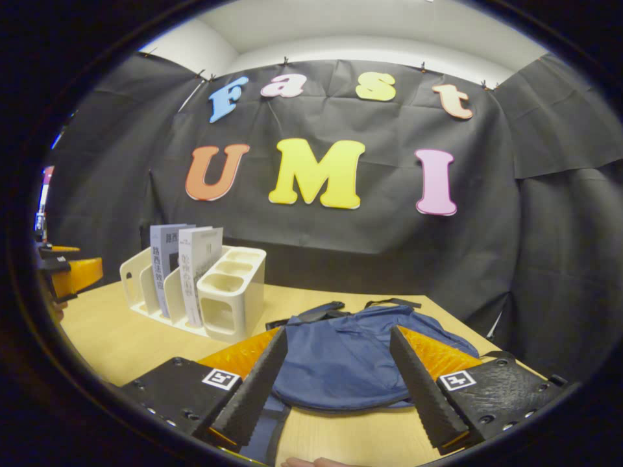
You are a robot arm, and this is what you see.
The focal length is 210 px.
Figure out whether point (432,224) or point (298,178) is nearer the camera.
Point (432,224) is closer.
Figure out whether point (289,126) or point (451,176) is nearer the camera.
Point (451,176) is closer.
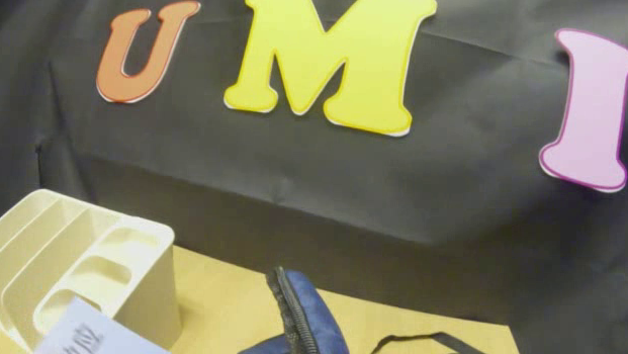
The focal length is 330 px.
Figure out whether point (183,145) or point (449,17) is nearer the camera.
Point (449,17) is closer.
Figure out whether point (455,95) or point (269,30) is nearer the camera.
Point (455,95) is closer.
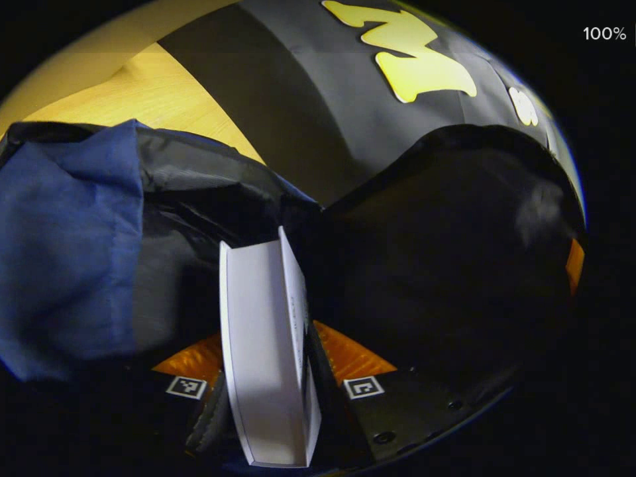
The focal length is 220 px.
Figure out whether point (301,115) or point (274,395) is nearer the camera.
Point (274,395) is closer.
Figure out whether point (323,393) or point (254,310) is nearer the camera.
Point (323,393) is closer.
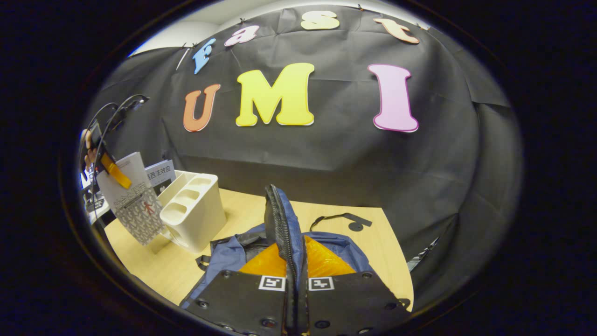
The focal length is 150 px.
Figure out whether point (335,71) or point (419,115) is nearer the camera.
Point (419,115) is closer.
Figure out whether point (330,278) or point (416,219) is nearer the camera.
Point (330,278) is closer.
